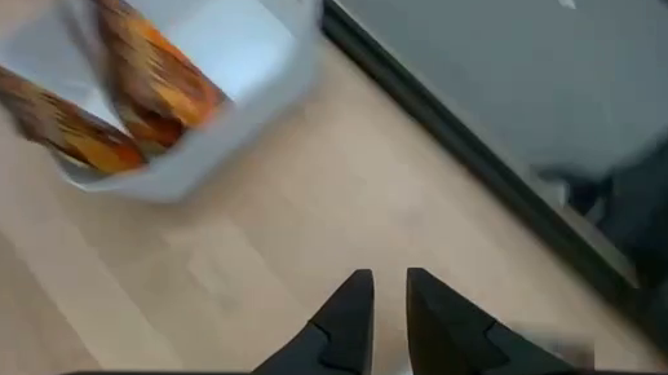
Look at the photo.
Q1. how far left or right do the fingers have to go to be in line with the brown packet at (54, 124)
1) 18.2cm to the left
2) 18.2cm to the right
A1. 1

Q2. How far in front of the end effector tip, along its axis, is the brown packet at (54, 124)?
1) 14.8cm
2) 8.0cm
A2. 1

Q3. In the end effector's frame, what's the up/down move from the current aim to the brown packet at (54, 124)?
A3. 1.9cm up.

